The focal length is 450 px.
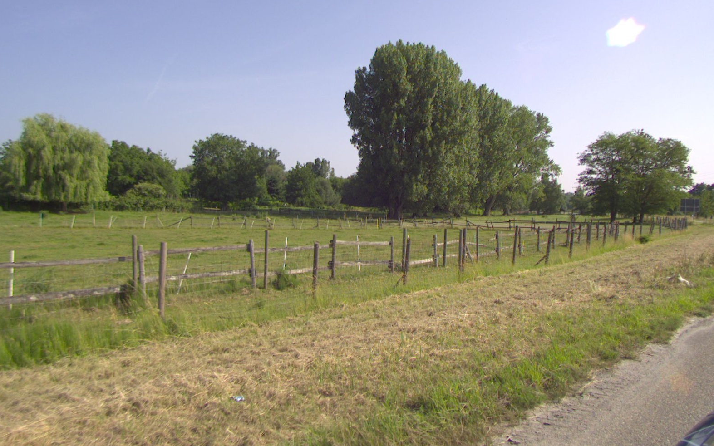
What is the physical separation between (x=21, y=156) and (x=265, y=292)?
58665 millimetres

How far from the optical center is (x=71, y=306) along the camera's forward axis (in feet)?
29.2

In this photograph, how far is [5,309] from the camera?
7754mm

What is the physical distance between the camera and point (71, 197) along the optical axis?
56523 mm

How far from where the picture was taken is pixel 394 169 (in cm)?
7886

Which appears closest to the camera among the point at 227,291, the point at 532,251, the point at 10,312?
the point at 10,312

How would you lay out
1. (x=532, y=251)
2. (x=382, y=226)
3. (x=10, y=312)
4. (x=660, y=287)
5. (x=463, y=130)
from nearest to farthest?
(x=10, y=312)
(x=660, y=287)
(x=532, y=251)
(x=382, y=226)
(x=463, y=130)

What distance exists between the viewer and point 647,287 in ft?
30.3

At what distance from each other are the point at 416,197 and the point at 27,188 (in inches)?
2245

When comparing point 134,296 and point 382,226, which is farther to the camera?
point 382,226

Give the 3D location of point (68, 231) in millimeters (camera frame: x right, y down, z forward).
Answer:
(-25372, 713, 38339)

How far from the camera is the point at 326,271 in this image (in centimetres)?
1669

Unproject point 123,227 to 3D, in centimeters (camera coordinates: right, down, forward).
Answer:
(-2280, 47, 4290)

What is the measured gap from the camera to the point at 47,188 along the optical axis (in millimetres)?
56727

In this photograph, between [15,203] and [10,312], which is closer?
[10,312]

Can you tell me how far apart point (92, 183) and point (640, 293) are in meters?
64.6

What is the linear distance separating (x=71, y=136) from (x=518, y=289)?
64.1 meters

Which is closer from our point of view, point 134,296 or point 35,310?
point 35,310

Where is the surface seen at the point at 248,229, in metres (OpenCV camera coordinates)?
(-11.52, 0.70, 47.27)

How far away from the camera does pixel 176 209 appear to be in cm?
7636

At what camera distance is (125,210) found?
228 feet

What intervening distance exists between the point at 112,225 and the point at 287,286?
137 feet

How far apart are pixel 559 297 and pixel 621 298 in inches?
37.3
